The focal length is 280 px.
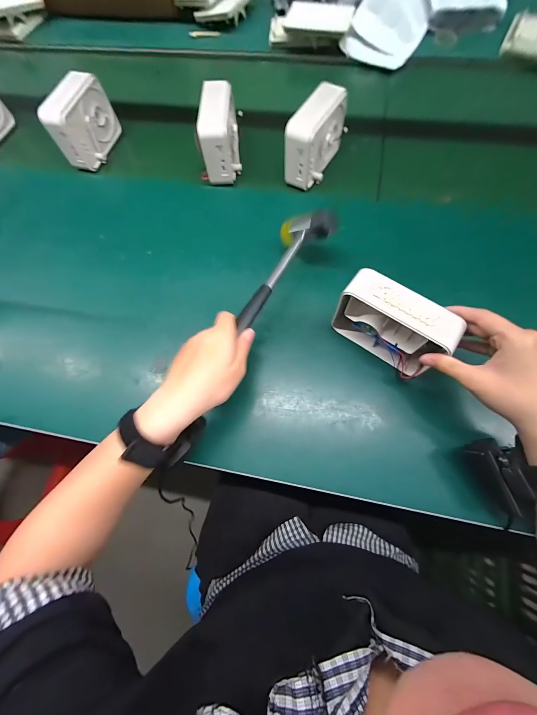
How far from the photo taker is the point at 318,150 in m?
0.450

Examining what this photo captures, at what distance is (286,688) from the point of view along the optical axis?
0.144 metres

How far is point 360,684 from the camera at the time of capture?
16.0cm

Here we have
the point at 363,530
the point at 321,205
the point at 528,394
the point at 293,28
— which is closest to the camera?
the point at 528,394

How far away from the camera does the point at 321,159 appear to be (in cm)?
46.7

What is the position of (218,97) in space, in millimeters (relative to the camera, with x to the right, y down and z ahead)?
(-77, -397, 432)

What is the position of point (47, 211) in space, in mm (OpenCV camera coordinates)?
(-377, -251, 484)

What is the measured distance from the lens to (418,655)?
172 millimetres

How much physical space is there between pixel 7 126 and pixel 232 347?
73.2 centimetres

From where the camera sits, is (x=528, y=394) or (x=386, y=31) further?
(x=386, y=31)

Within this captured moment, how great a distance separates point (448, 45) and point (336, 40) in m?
0.236

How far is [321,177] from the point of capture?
48.3cm

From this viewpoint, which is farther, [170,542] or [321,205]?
[170,542]

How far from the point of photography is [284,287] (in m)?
0.431

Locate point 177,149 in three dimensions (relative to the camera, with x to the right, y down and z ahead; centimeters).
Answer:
(-18.6, -42.7, 57.9)

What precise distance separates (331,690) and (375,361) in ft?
0.984

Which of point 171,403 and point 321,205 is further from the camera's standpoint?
point 321,205

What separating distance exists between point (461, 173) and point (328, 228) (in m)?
0.330

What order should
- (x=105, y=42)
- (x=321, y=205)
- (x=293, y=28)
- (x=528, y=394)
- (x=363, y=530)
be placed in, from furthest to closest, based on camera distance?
(x=105, y=42), (x=293, y=28), (x=321, y=205), (x=363, y=530), (x=528, y=394)

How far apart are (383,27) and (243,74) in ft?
1.004

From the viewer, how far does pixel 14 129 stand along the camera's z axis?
590mm

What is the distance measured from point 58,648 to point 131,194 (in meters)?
0.563

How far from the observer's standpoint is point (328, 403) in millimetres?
361
